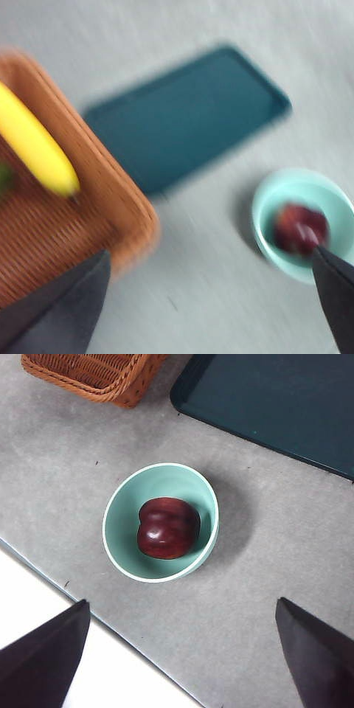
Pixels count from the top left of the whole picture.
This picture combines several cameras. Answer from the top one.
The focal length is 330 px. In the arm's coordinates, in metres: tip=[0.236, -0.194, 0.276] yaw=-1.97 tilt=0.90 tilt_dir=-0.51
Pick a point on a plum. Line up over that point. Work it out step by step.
Plum: pixel (300, 229)
Going straight down, the gripper lands at: (179, 332)
Offset right in the picture: about 0.122 m
Offset up in the picture: about 0.097 m
Picture right, in the arm's axes = (cos(yaw), sin(yaw)) = (cos(-1.97), sin(-1.97)) = (-0.389, -0.921)
Picture up, in the arm's axes = (-sin(yaw), cos(yaw)) = (0.921, -0.389)
Move = offset right * picture right + offset up * picture up = 0.122 * (-0.389, -0.921) + 0.097 * (0.921, -0.389) = (0.042, -0.150) m
New position = tip + move = (0.236, -0.194) + (0.042, -0.150) = (0.278, -0.344) m
Length of the move = sqrt(0.042^2 + (-0.150)^2) = 0.156 m
Lined up before the move (within 0.02 m)? 0.156 >= 0.02, so no
